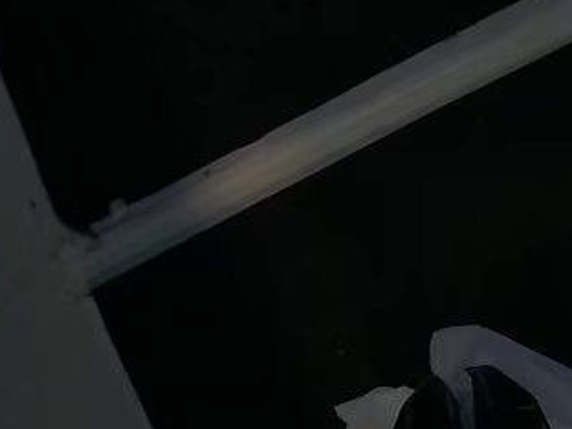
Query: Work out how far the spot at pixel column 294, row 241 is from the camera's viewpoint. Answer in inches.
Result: I'd estimate 28.8 inches.
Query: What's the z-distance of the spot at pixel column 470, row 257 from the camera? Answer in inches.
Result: 27.4 inches from the camera.
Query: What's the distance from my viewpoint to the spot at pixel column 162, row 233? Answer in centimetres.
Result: Maybe 75.7 centimetres.
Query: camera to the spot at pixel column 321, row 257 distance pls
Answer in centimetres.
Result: It's 72.2 centimetres away.
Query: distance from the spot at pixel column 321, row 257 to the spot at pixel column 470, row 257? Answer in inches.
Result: ~5.6 inches
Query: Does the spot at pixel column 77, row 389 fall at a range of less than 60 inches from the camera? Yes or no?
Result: Yes
